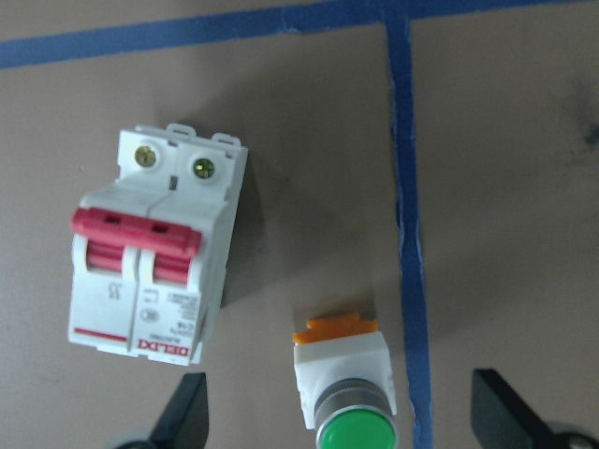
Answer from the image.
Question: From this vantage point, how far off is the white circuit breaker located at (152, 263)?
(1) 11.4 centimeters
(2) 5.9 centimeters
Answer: (1)

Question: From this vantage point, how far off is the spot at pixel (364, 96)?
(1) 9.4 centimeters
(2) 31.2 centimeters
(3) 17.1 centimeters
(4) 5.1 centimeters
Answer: (3)

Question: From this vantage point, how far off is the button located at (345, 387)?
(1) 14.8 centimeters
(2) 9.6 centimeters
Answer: (1)

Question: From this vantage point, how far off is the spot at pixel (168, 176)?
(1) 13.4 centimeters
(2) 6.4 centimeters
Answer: (1)

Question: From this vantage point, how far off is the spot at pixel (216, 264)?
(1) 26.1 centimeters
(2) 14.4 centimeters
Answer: (2)

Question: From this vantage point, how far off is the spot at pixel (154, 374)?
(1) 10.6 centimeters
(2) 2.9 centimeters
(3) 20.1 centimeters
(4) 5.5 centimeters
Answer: (3)

